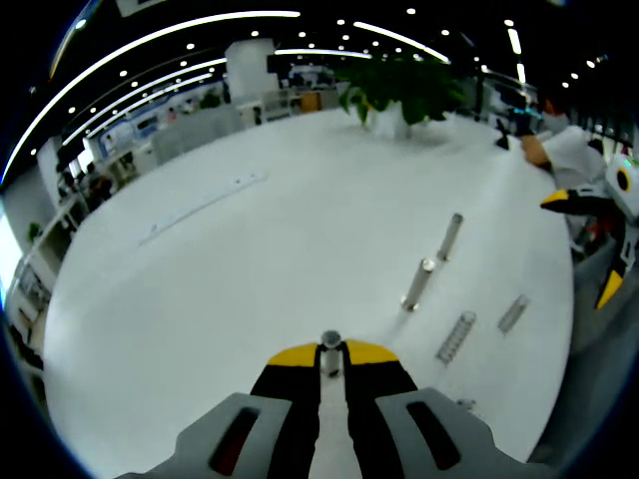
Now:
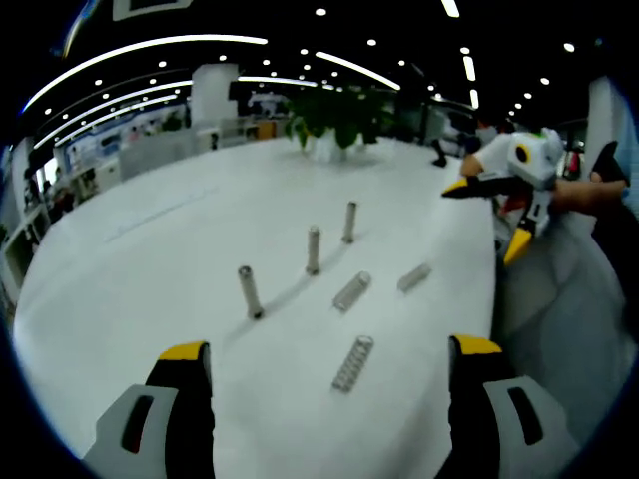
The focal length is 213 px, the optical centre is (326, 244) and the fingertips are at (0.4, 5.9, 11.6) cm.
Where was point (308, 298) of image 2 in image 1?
[406, 344]
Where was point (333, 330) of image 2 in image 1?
[441, 386]
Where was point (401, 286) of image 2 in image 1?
[502, 326]
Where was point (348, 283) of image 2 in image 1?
[453, 327]
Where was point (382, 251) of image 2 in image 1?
[480, 273]
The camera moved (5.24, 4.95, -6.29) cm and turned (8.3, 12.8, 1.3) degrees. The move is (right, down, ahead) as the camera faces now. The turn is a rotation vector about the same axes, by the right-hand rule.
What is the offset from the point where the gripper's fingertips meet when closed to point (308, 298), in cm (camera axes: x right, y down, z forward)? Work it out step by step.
In image 1: (406, 344)
Lens distortion: too large to triangulate
Depth by eye ≈ 21.2 cm
Right of the camera ≈ -1.9 cm
Down from the camera ≈ 5.6 cm
Offset = (right, down, depth) - fingertips = (-1.9, 5.6, 21.2) - (0.4, 5.9, 11.6) = (-2.3, -0.3, 9.6) cm
Is that point where the fingertips would close? no
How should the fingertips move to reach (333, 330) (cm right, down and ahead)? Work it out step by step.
In image 1: (441, 386)
Lens distortion: too large to triangulate
Depth by eye ≈ 18.2 cm
Right of the camera ≈ 0.7 cm
Down from the camera ≈ 7.8 cm
Offset = (right, down, depth) - fingertips = (0.7, 7.8, 18.2) - (0.4, 5.9, 11.6) = (0.3, 1.9, 6.6) cm
Is that point where the fingertips would close? no
